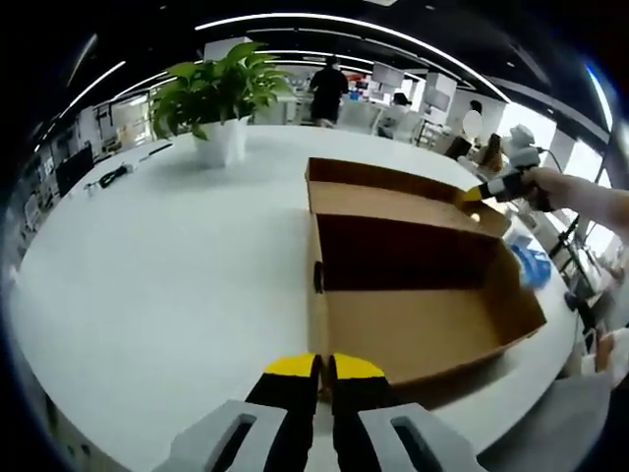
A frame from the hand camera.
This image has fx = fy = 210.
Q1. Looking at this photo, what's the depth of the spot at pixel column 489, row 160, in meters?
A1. 1.677 meters

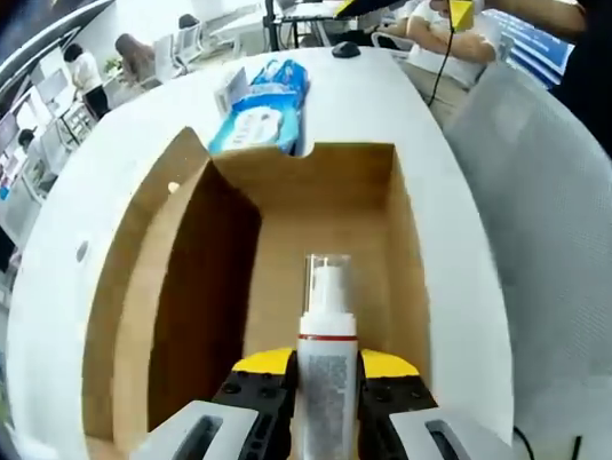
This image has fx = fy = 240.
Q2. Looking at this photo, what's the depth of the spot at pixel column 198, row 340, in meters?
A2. 0.155 meters

